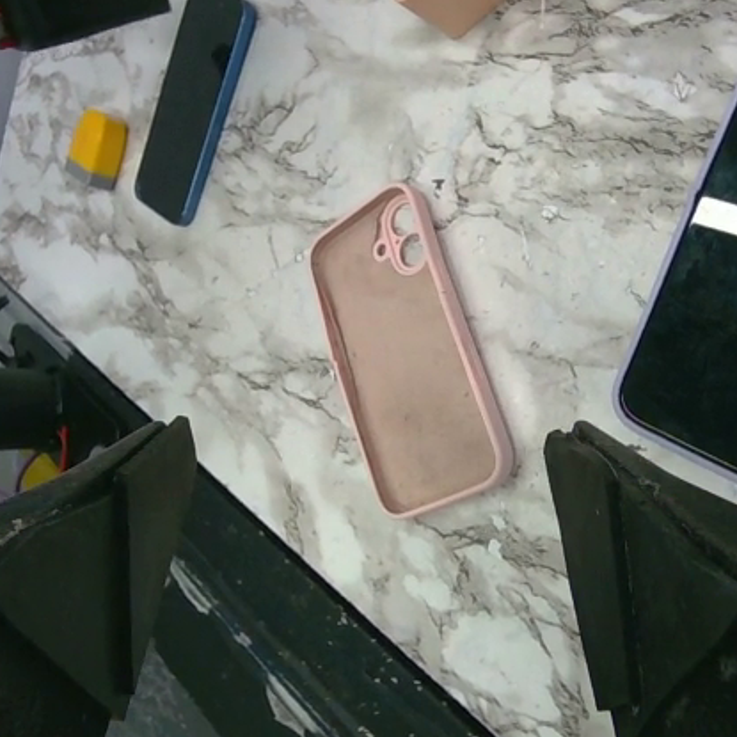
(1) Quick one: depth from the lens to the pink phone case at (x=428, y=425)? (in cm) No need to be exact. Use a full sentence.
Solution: The range from the camera to the pink phone case at (x=428, y=425) is 33cm.
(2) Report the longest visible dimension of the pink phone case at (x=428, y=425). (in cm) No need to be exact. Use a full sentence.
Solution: Taking its longest dimension, the pink phone case at (x=428, y=425) measures about 15cm.
